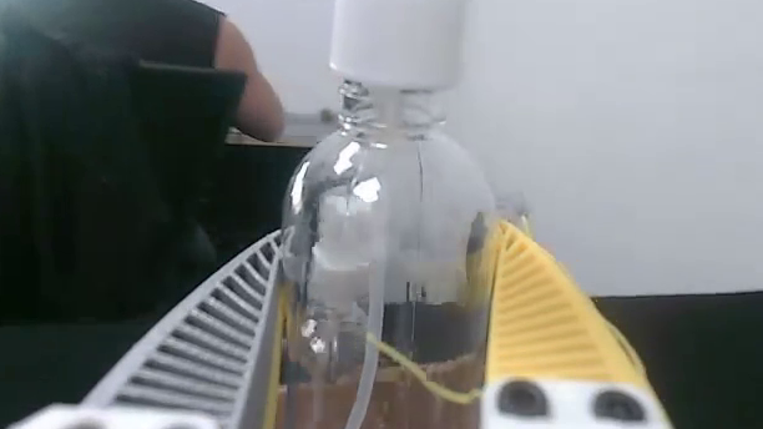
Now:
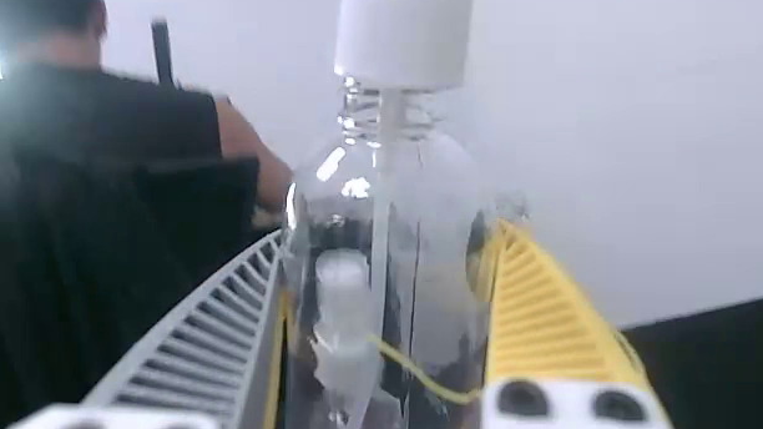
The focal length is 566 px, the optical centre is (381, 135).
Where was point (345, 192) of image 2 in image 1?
moved
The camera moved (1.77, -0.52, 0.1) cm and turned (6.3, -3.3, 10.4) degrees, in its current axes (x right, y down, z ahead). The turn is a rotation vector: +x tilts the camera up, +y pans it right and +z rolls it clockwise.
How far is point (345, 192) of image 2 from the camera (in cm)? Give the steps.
In image 1: it moved, so can't triangulate
Depth by eye ~ 12.7 cm
